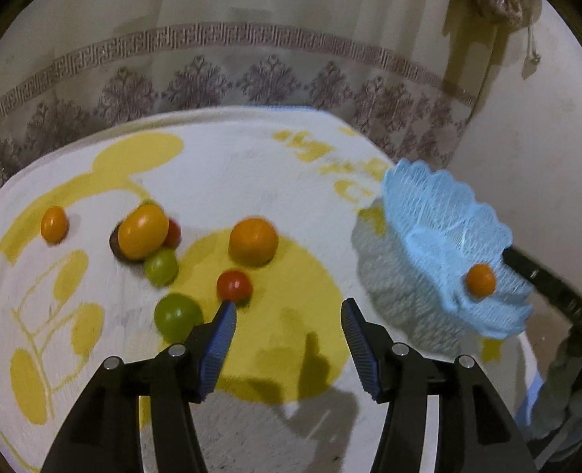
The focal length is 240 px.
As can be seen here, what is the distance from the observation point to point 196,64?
33.9 centimetres

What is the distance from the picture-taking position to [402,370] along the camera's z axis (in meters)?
0.062

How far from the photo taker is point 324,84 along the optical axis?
1.605ft

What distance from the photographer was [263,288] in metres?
0.182

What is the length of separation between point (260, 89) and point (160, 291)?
18.73 inches

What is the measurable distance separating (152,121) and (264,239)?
1.091ft

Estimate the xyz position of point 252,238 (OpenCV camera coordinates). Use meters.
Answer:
(-0.030, 0.002, 0.179)

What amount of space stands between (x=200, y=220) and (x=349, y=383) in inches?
7.59

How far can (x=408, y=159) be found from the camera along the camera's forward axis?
2.814 ft

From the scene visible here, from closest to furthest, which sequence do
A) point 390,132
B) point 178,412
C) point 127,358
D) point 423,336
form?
point 178,412, point 127,358, point 423,336, point 390,132

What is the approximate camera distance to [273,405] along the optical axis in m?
0.126

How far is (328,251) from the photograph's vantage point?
214 mm

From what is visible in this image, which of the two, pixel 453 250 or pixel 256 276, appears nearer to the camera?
pixel 256 276

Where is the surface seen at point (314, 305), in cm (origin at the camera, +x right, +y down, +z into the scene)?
(1.8, 5.4, 17.8)

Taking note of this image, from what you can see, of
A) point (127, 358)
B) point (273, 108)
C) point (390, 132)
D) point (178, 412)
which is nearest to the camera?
point (178, 412)

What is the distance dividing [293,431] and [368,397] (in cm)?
5.9

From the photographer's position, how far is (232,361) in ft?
0.466

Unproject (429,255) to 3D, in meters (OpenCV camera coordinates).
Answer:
(0.152, 0.020, 0.225)

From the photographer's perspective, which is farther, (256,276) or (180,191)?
(180,191)

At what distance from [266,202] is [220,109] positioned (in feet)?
0.782

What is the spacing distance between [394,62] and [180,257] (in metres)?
0.570

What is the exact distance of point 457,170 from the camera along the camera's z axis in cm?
78.6

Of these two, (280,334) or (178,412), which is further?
(280,334)
